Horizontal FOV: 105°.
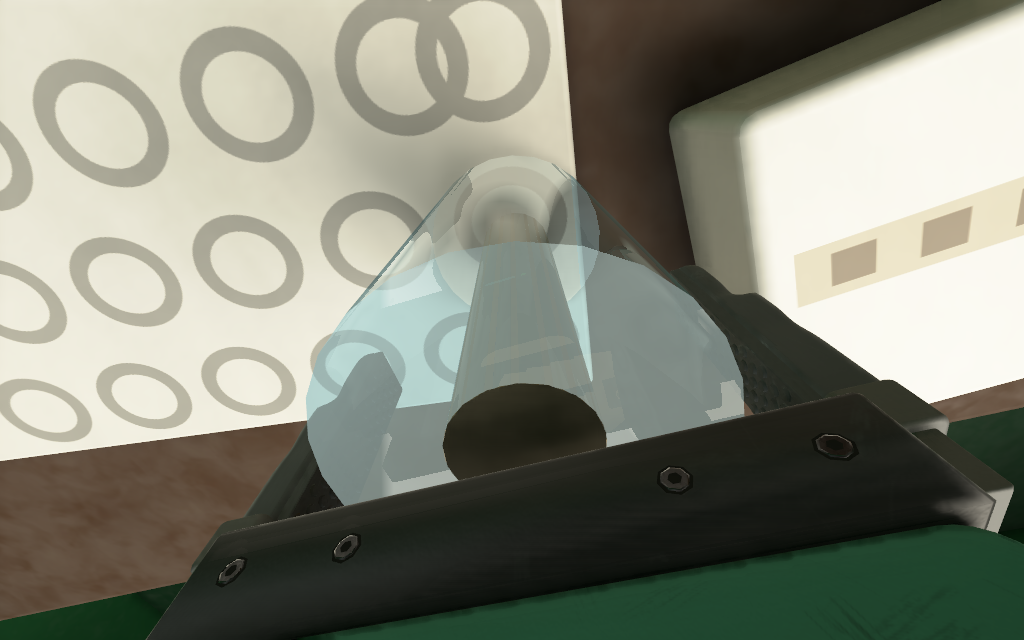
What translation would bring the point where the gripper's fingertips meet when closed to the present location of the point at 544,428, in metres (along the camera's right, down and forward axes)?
(0.002, 0.020, -0.059)

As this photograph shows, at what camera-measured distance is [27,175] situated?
22.8 cm

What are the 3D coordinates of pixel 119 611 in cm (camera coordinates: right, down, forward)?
(-160.4, 119.1, 162.2)

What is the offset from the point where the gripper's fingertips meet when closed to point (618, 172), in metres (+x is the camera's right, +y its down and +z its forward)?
(0.058, -0.093, 0.083)

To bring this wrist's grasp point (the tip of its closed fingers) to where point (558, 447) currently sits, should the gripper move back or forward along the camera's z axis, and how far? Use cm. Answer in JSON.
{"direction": "back", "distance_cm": 5.6}

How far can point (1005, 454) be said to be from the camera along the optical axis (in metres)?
1.332

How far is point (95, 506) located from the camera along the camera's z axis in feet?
1.212

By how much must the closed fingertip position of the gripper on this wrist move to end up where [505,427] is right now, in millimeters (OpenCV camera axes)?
(-7, 20, -59)

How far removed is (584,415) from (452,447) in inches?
1.29

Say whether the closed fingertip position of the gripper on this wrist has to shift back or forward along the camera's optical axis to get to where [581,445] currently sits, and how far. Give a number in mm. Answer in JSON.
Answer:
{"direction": "back", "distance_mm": 56}

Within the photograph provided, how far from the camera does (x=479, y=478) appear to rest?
0.066 m

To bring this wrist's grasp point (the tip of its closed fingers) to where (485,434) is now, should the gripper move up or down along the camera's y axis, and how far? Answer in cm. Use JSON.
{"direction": "down", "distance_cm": 2.2}

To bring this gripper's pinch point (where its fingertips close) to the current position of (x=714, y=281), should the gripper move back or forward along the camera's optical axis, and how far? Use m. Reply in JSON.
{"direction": "back", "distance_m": 0.029}

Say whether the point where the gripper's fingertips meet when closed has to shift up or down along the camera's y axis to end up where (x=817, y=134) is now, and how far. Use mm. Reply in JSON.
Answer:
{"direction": "up", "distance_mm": 75}

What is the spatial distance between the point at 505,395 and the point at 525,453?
1.8cm

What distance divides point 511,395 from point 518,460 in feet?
0.066

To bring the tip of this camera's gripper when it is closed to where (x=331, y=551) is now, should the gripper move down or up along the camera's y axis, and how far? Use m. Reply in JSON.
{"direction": "down", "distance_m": 0.031}

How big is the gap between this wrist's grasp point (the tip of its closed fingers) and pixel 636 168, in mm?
143

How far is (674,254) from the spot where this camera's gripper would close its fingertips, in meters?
0.154

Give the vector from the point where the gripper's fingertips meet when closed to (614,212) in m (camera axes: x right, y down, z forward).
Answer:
(0.058, -0.072, 0.094)
